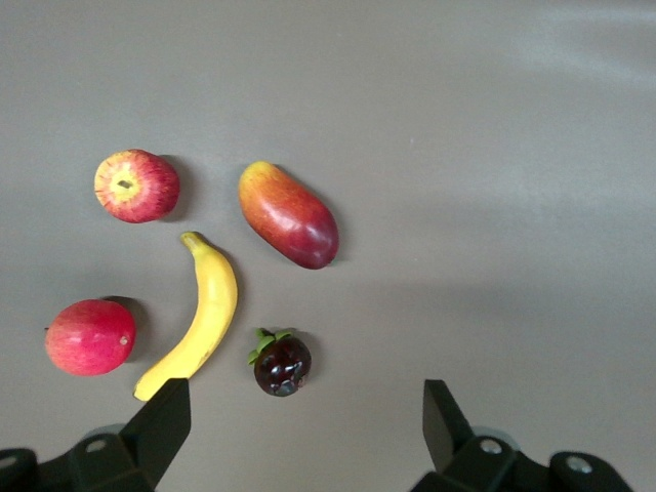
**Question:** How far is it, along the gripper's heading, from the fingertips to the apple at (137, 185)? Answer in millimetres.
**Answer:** Approximately 206 mm

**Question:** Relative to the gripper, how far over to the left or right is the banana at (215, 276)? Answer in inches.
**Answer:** Left 4.2 in

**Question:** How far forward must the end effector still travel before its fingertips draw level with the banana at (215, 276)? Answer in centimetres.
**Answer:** Approximately 23.9 cm

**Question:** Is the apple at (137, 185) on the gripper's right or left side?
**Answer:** Left

